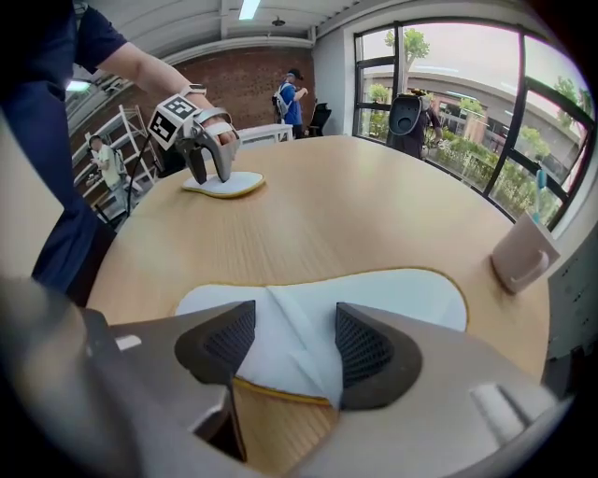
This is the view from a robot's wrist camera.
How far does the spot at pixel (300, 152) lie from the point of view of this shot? Roughly 424 mm.
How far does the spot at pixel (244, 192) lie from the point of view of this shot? Roughly 242 mm.
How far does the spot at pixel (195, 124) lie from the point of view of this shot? Roughly 186 mm.
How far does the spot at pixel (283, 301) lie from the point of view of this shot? Roughly 101 mm.
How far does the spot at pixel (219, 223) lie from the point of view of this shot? Roughly 193 mm.
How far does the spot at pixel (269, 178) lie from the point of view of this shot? Roughly 288 mm.
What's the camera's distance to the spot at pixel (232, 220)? Approximately 195 mm.
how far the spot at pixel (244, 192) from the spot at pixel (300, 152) I get 286 mm.
